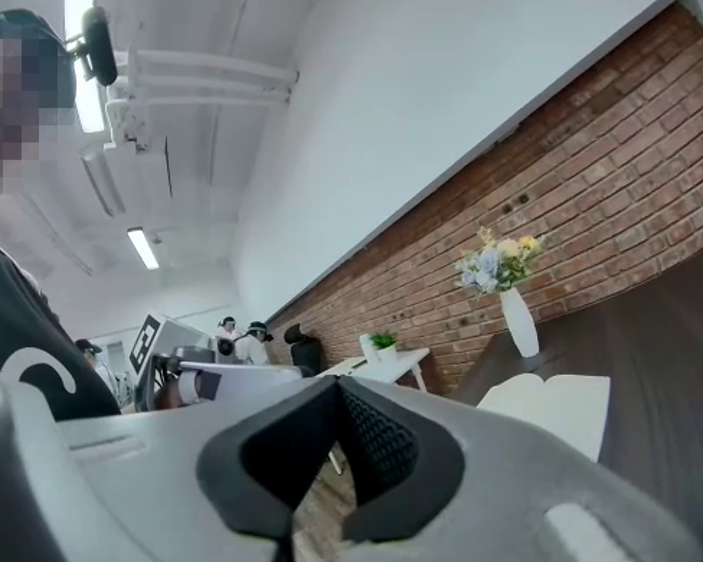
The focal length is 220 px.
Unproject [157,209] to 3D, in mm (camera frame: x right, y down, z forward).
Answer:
(-2240, -817, 1927)

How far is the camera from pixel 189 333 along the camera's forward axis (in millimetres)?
173

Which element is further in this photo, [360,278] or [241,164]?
[241,164]

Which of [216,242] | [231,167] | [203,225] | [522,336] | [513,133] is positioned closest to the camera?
[522,336]

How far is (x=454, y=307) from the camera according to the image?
976mm

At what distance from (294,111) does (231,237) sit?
2.797m

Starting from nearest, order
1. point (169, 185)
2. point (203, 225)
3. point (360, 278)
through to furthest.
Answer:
point (360, 278) → point (169, 185) → point (203, 225)

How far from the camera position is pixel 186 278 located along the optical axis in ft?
11.761

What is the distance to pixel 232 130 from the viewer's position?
1.743 meters

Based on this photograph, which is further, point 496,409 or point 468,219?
point 468,219

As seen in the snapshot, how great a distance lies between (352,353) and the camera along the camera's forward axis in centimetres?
172.0

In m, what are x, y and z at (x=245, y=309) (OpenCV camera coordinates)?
(-2.094, 0.570, 4.040)

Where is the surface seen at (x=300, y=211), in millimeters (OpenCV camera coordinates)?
(-388, -534, 1587)

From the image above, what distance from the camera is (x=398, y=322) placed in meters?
1.272

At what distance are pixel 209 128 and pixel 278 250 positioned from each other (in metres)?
1.432

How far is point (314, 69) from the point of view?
109.4cm

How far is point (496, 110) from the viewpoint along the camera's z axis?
1.734 feet

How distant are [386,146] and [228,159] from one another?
82.11 inches

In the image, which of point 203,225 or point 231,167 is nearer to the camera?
point 231,167

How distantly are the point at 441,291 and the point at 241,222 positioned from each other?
10.066 ft

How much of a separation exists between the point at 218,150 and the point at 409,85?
2126 mm

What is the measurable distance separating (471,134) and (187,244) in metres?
4.085

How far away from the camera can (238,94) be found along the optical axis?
1.171 meters
